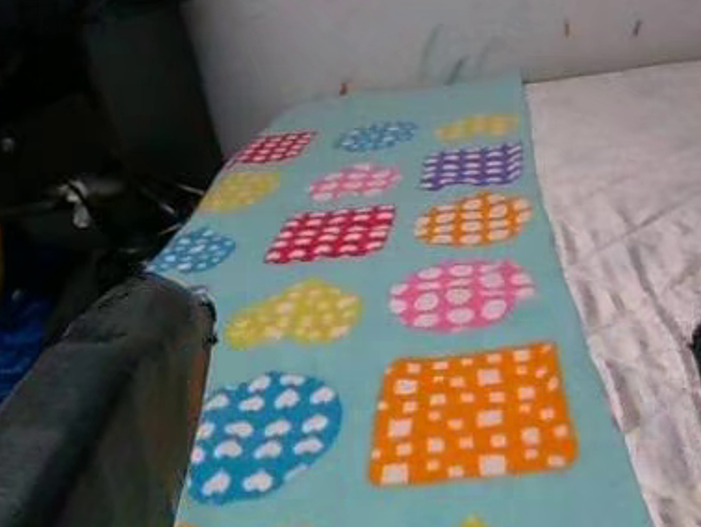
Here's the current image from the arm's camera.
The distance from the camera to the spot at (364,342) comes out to 623 mm.
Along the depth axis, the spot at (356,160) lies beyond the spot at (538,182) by 168 mm.
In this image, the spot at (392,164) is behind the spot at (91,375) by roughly 935 mm.
